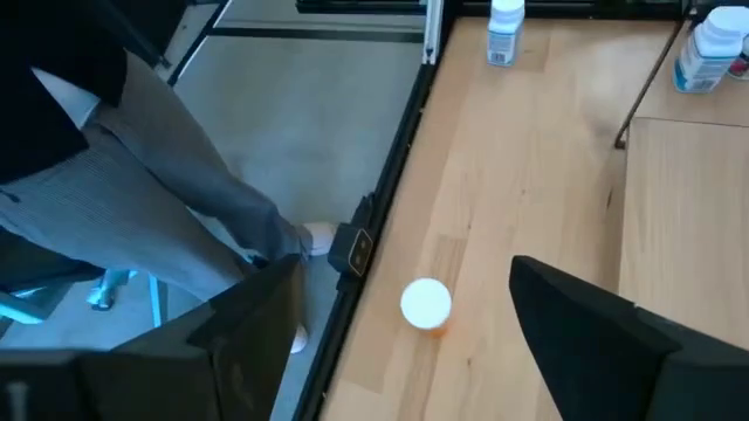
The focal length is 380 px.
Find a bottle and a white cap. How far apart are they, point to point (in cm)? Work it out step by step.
Bottle: pixel (497, 54), depth ≈ 52.2 cm
White cap: pixel (425, 298), depth ≈ 34.5 cm
Difference across the image ≈ 32.0 cm
Depth difference = 52.2 - 34.5 = 17.7 cm
Distance = √(difference across the image² + depth difference²) = √(32.0² + 17.7²) = 36.6 cm
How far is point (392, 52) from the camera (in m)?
1.747
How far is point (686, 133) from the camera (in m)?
0.382
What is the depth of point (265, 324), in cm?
7.6
